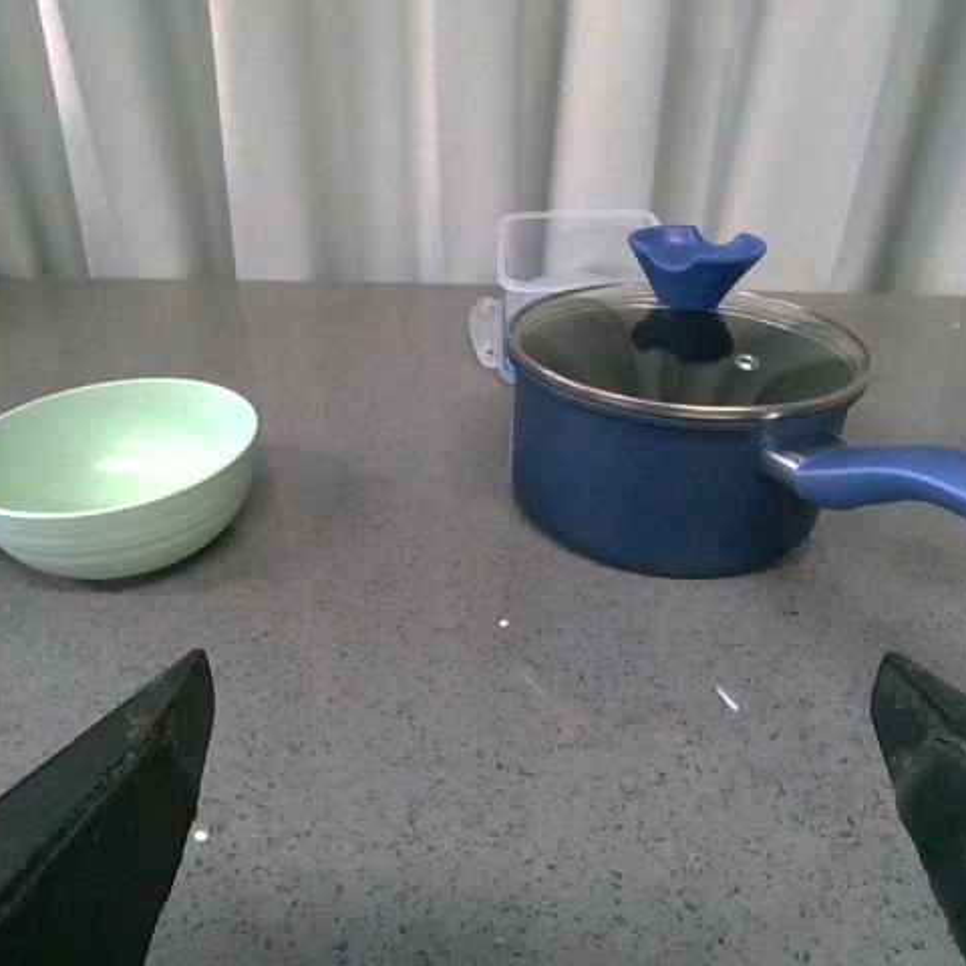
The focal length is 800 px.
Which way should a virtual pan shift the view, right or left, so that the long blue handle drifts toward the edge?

left

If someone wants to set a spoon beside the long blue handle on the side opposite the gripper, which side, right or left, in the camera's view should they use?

right

